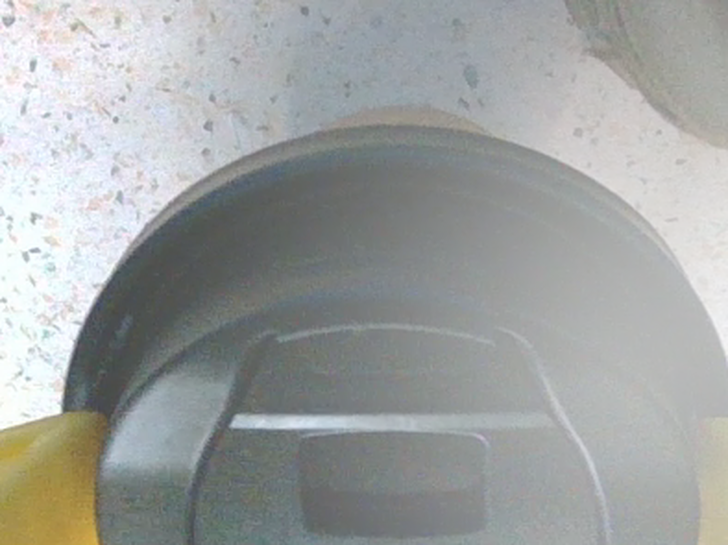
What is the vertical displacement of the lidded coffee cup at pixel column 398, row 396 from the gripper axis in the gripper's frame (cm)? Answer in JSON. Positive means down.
{"down_cm": -1.8}
